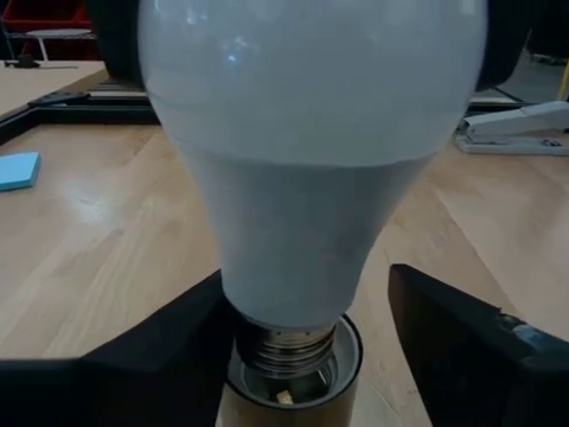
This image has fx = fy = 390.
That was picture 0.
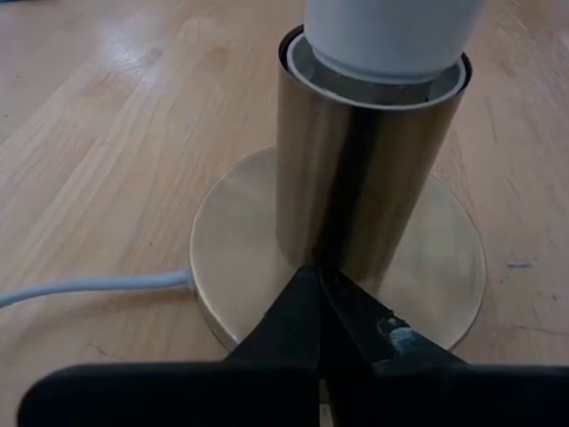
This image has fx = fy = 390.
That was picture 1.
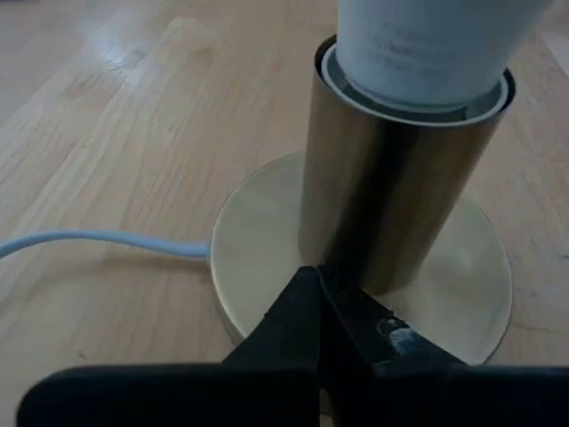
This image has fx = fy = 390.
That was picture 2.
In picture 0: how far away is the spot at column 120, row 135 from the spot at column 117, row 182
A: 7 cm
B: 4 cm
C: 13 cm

C

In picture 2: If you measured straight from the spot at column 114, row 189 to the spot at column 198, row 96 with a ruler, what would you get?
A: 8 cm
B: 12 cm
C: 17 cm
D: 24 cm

A

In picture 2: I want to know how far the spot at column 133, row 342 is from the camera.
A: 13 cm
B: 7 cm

A

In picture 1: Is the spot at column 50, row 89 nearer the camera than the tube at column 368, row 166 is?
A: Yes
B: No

B

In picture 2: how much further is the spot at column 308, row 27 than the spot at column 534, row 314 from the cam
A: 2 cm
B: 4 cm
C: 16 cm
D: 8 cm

C

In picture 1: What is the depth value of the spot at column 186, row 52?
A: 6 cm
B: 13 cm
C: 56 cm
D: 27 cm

D

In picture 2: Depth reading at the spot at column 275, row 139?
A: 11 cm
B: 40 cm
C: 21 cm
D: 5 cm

C

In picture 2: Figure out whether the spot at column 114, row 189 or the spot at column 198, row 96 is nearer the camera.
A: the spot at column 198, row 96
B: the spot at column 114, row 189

B

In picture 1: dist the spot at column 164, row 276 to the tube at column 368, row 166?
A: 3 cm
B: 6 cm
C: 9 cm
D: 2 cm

C

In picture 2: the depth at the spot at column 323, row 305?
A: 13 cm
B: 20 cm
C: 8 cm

C

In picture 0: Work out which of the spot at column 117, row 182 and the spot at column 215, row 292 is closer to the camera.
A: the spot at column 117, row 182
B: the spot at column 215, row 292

B

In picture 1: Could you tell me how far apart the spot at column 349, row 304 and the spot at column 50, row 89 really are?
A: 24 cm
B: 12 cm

A

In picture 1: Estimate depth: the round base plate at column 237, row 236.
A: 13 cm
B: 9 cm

A

